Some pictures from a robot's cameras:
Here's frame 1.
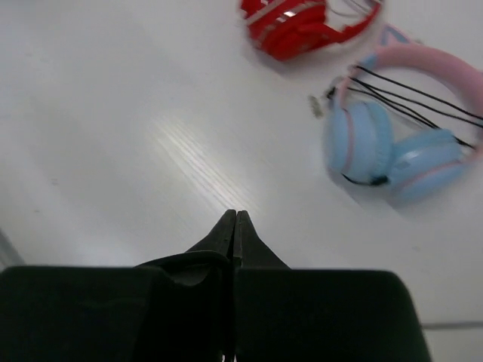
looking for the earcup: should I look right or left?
right
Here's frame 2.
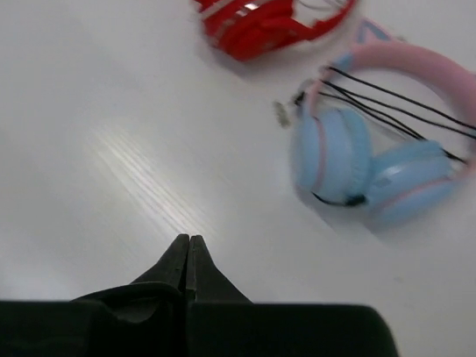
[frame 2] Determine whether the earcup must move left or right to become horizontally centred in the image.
left
